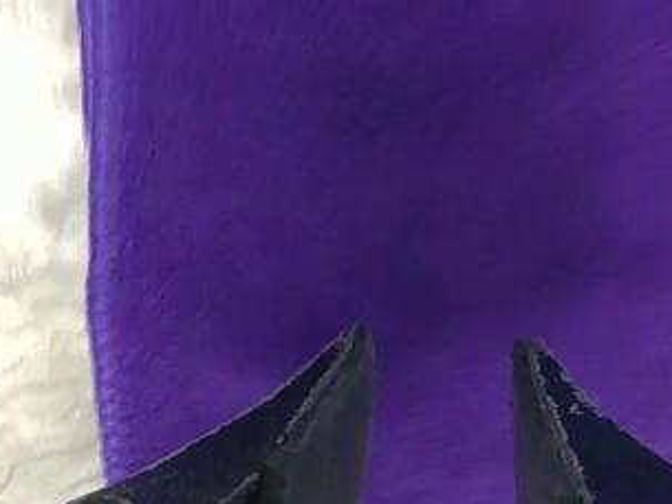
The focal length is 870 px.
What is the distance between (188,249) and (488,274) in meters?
0.06

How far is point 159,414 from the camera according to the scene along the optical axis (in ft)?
0.55

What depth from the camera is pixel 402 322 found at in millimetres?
171

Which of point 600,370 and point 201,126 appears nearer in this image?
point 201,126

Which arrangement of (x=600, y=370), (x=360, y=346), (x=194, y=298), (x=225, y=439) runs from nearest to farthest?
(x=225, y=439), (x=360, y=346), (x=194, y=298), (x=600, y=370)

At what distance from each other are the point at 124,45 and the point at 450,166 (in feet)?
0.19

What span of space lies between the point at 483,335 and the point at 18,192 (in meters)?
0.09

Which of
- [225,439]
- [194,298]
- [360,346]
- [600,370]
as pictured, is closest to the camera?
[225,439]

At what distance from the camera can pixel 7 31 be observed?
0.13m

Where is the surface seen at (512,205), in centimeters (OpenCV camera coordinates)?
(3.4, -0.9, 16.4)

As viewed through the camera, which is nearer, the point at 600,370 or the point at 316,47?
the point at 316,47

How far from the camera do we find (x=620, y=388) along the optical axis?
0.19m

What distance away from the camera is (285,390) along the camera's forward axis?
0.12 m

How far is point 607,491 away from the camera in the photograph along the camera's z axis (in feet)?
0.26

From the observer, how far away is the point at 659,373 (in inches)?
7.47

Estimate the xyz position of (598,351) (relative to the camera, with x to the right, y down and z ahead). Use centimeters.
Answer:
(5.7, 2.2, 18.3)

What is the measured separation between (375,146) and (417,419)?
6.2 cm

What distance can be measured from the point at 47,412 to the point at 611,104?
120mm

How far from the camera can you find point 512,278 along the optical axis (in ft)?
0.56

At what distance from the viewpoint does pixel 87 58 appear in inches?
5.42

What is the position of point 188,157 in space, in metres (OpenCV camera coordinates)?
(-0.024, -0.016, 0.148)

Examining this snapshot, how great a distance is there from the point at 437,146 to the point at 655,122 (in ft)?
0.15
